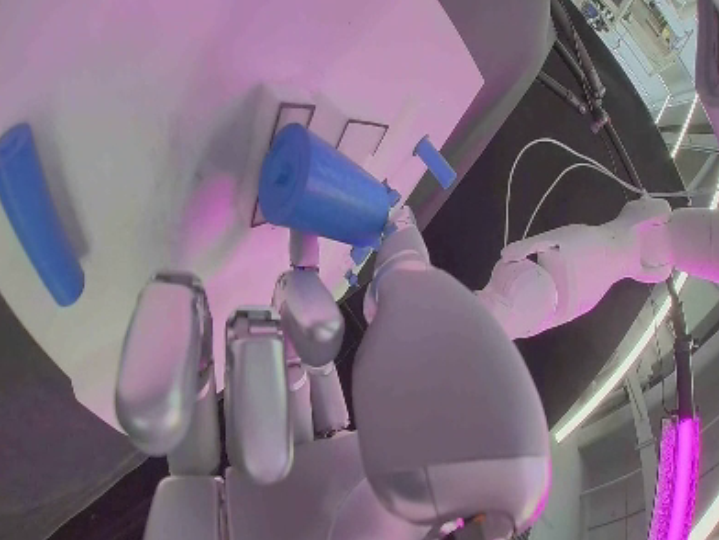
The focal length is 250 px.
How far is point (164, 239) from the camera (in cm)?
9.0
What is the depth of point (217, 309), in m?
0.167
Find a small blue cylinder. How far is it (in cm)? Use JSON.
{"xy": [435, 162], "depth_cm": 20.4}
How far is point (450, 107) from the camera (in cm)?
21.9
